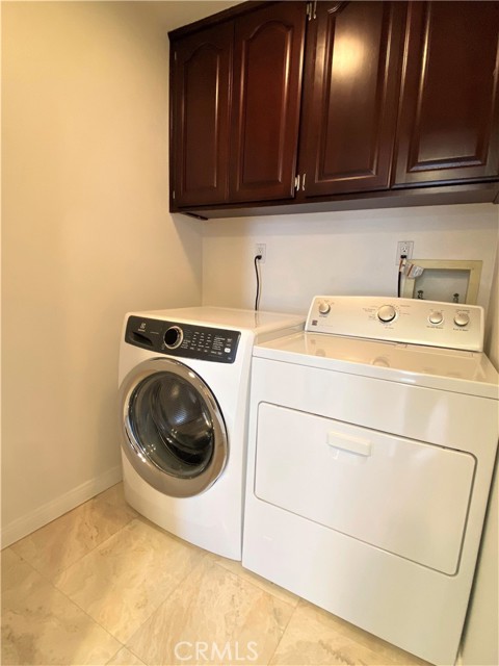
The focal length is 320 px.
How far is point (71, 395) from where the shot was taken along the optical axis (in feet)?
4.97

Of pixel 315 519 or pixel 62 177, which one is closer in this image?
pixel 315 519

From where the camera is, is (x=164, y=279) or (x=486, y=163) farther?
(x=164, y=279)

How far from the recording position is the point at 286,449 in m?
1.08

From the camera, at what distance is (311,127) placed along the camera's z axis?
4.51ft

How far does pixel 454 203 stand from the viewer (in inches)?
55.3

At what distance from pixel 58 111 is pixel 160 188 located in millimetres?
574

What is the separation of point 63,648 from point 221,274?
1.82 m

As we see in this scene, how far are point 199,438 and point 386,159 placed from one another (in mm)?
1386

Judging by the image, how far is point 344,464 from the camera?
980mm

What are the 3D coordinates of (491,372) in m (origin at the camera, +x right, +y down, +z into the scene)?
(0.70, 0.11, 0.92)

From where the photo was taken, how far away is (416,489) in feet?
2.92

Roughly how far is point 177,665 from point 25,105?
1.98 metres

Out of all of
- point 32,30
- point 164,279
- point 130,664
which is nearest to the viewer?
point 130,664

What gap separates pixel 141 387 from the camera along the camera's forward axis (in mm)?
1359

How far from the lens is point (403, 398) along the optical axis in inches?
34.6

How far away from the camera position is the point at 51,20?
1247mm

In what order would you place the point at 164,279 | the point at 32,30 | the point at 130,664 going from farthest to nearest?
the point at 164,279
the point at 32,30
the point at 130,664

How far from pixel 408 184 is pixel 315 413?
96cm

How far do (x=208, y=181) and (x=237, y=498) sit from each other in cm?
151

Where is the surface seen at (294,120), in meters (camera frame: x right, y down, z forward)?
(0.20, -0.94, 1.40)

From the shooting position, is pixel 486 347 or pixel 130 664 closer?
pixel 130 664

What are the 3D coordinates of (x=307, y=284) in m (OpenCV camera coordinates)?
(0.33, -0.28, 1.83)
